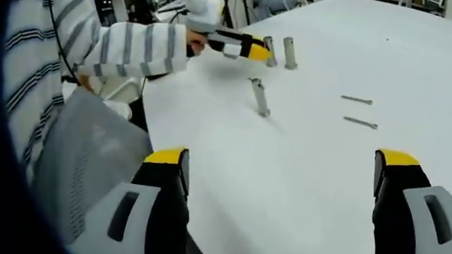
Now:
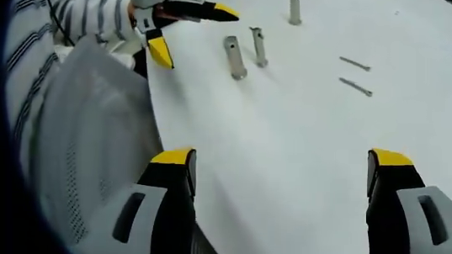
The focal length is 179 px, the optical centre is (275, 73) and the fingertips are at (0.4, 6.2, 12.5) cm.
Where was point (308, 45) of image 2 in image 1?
[307, 89]
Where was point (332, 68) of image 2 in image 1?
[335, 108]
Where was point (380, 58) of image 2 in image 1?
[379, 89]
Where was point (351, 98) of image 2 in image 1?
[356, 135]
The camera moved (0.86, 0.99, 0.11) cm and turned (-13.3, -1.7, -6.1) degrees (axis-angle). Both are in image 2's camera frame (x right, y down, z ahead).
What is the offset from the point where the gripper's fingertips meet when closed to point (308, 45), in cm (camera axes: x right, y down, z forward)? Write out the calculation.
Match in image 1: (307, 89)
Lens distortion: small
With the camera's turn undone = (307, 89) rotated by (13.3, 1.7, 6.1) degrees = (313, 51)
Shift in y = 51 - 45 = 6 px, too small to triangulate
Depth: about 30.6 cm
Right of the camera = (x - centre x) * depth / focal length = (308 - 275) * 30.6 / 179 = 5.6 cm
Down from the camera = (y - centre y) * depth / focal length = (45 - 73) * 30.6 / 179 = -4.8 cm
From the fingertips = (right, down, depth) - fingertips = (5.6, -4.8, 30.6) - (0.4, 6.2, 12.5) = (5.2, -11.0, 18.1) cm
Would closing now pinch that exact spot? no
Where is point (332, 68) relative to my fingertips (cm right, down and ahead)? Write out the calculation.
Match in image 1: (335, 108)
Lens distortion: small
With the camera's turn undone = (335, 108) rotated by (13.3, 1.7, 6.1) degrees = (338, 73)
Shift in x = 338 - 332 = 6 px, too small to triangulate
Depth: about 26.2 cm
Right of the camera: about 8.7 cm
Down from the camera: about -0.8 cm
From the fingertips = (right, down, depth) - fingertips = (8.7, -0.8, 26.2) - (0.4, 6.2, 12.5) = (8.3, -7.0, 13.7) cm
Would closing now pinch that exact spot? no
